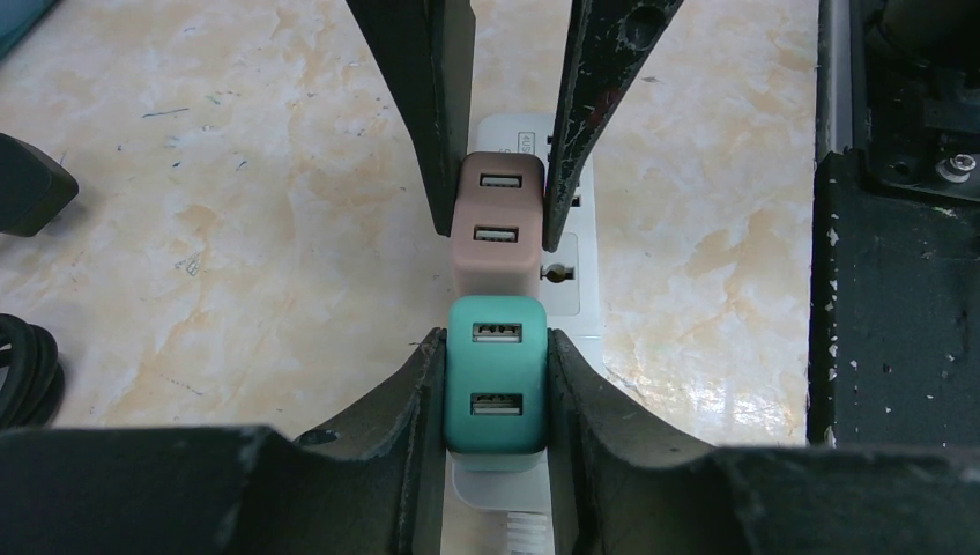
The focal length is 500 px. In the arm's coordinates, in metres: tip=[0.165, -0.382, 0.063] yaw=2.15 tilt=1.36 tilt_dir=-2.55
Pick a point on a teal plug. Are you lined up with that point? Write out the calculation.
Teal plug: at (498, 324)
Spot straight below the gripper: (498, 342)
Error right in the picture ≈ 0.002 m
Error up in the picture ≈ -0.004 m
Picture right, in the arm's axes = (cos(yaw), sin(yaw)) = (cos(2.15), sin(2.15)) = (-0.547, 0.837)
Picture up, in the arm's axes = (-sin(yaw), cos(yaw)) = (-0.837, -0.547)
Move = error right × picture right + error up × picture up = 0.002 × (-0.547, 0.837) + (-0.004) × (-0.837, -0.547) = (0.002, 0.004) m
Goal = tip + move = (0.165, -0.382) + (0.002, 0.004) = (0.167, -0.378) m
Distance to move = √(0.002² + 0.004²) = 0.004 m
Lined up (within 0.02 m)? 0.004 < 0.02, so yes
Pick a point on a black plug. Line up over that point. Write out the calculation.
Black plug: at (38, 187)
Spot straight below the gripper: (498, 342)
Error right in the picture ≈ -0.194 m
Error up in the picture ≈ 0.077 m
Picture right, in the arm's axes = (cos(yaw), sin(yaw)) = (cos(2.15), sin(2.15)) = (-0.547, 0.837)
Picture up, in the arm's axes = (-sin(yaw), cos(yaw)) = (-0.837, -0.547)
Move = error right × picture right + error up × picture up = -0.194 × (-0.547, 0.837) + 0.077 × (-0.837, -0.547) = (0.042, -0.204) m
Goal = tip + move = (0.165, -0.382) + (0.042, -0.204) = (0.207, -0.586) m
Distance to move = √(0.042² + (-0.204)²) = 0.208 m
Lined up to begin with (within 0.02 m)? 0.208 ≥ 0.02, so no
